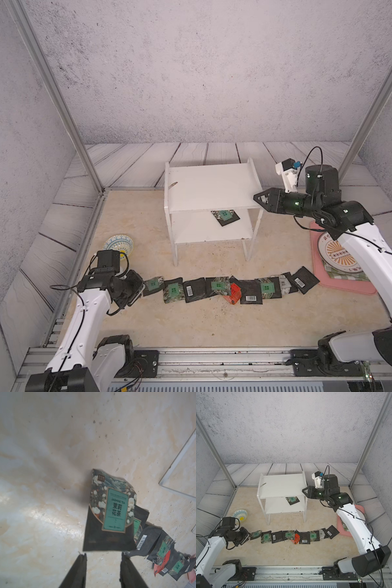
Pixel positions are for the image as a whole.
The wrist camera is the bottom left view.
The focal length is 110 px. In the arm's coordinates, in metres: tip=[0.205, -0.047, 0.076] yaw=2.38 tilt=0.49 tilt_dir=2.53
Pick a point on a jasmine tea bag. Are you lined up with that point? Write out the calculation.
Jasmine tea bag: at (110, 514)
Spot straight below the gripper: (77, 518)
Gap right in the image ~ 0.027 m
Gap up in the image ~ 0.019 m
Image right, in the arm's axes = (cos(yaw), sin(yaw)) = (cos(2.38), sin(2.38)) = (-0.724, 0.690)
Image up, in the arm's axes = (-sin(yaw), cos(yaw)) = (-0.690, -0.724)
Move = gap right * image right + gap up * image up = 0.027 * (-0.724, 0.690) + 0.019 * (-0.690, -0.724) = (-0.033, 0.005) m
Target = tip + move = (0.205, -0.047) + (-0.033, 0.005) = (0.172, -0.042) m
Length of the move = sqrt((-0.033)**2 + 0.005**2) = 0.033 m
Lined up (within 0.02 m)? 0.033 >= 0.02, so no
